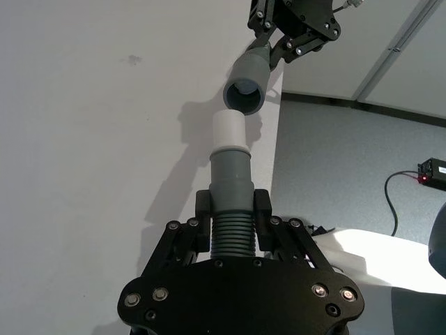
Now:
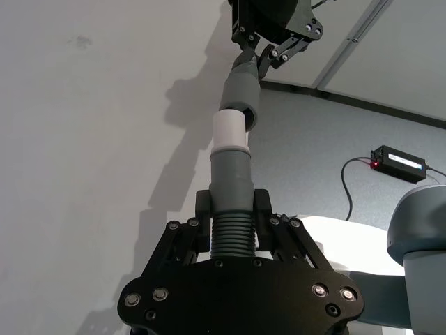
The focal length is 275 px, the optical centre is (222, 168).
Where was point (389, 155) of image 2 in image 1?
[440, 168]
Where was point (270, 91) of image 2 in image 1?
[307, 104]
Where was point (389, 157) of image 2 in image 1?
[440, 170]
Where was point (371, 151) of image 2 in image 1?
[418, 165]
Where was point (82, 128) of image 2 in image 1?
[131, 130]
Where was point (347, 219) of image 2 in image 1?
[392, 235]
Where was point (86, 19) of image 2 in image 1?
[137, 42]
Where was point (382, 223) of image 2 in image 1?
hidden
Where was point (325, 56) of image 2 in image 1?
[364, 67]
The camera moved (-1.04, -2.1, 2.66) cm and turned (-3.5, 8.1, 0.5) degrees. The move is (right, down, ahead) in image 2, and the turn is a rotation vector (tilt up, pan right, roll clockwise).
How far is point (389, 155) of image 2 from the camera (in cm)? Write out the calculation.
Same point in image 1: (440, 168)
Lens distortion: small
With the camera's turn undone = (440, 168) rotated by (3.5, -8.1, -0.5) degrees = (383, 150)
Shift in x = 383 - 389 = -6 px, too small to triangulate
Estimated depth ≈ 131.5 cm
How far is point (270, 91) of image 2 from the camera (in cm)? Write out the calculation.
Same point in image 1: (307, 104)
Lens distortion: small
With the camera's turn undone = (307, 104) rotated by (3.5, -8.1, -0.5) degrees = (266, 88)
Shift in x = 266 - 270 = -4 px, too small to triangulate
Estimated depth ≈ 140.9 cm
